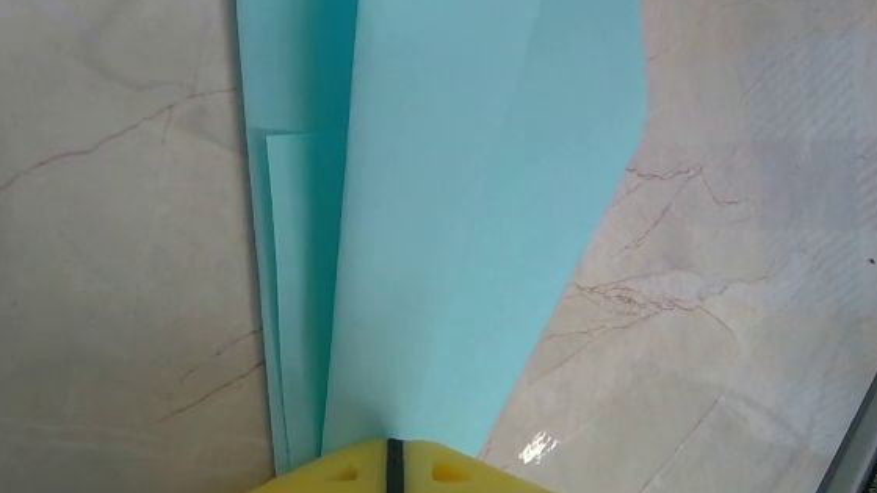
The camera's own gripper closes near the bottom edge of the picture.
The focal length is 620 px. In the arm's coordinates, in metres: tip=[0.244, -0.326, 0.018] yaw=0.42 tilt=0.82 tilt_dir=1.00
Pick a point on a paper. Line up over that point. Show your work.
Paper: pixel (478, 66)
Where the gripper would land: (377, 468)
Offset right in the picture ≈ 0.021 m
Offset up in the picture ≈ 0.065 m
Picture right, in the arm's axes = (cos(yaw), sin(yaw)) = (cos(0.42), sin(0.42)) = (0.913, 0.408)
Picture up, in the arm's axes = (-sin(yaw), cos(yaw)) = (-0.408, 0.913)
Move = offset right × picture right + offset up × picture up = 0.021 × (0.913, 0.408) + 0.065 × (-0.408, 0.913) = (-0.007, 0.068) m
Goal = tip + move = (0.244, -0.326) + (-0.007, 0.068) = (0.237, -0.258) m
Distance to move = √((-0.007)² + 0.068²) = 0.068 m
Lined up before the move (within 0.02 m)? 0.068 ≥ 0.02, so no
